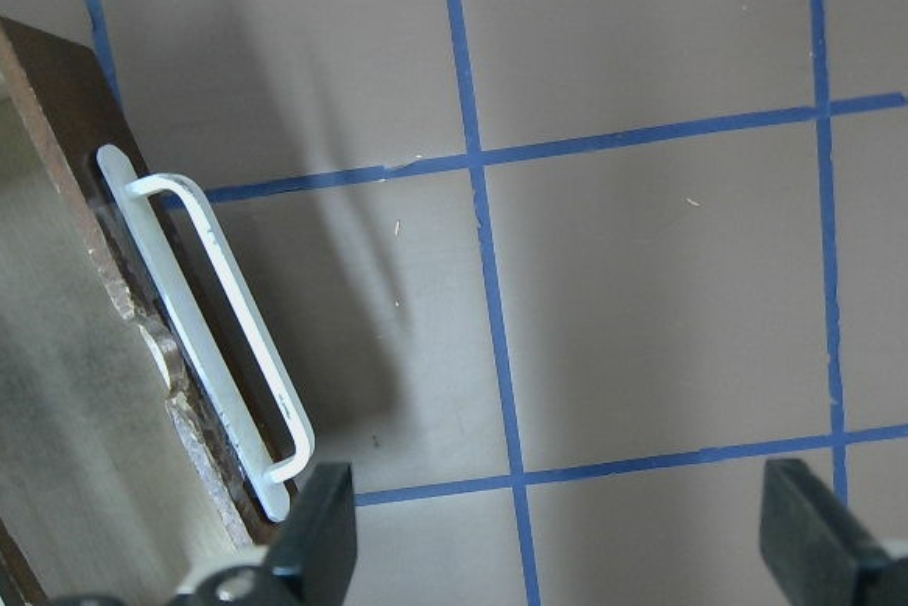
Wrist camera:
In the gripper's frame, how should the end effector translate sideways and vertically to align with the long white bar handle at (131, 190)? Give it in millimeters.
left 194 mm; up 52 mm
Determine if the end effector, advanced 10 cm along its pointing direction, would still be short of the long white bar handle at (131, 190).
yes
